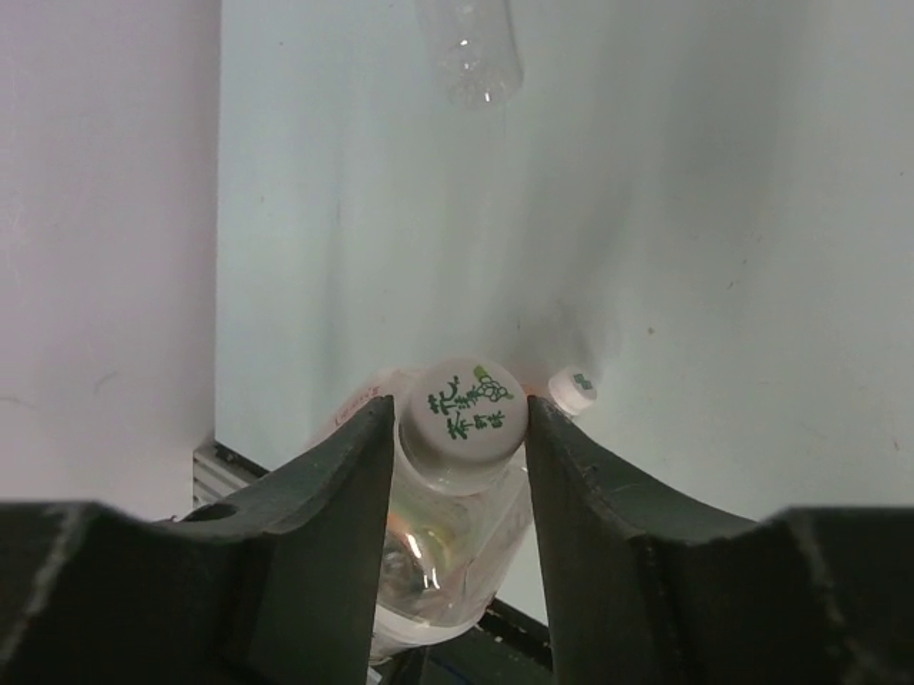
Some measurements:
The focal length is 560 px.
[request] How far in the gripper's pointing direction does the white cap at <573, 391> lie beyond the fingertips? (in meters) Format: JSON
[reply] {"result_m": 0.127}
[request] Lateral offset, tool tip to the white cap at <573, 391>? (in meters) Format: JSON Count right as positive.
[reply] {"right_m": 0.073}
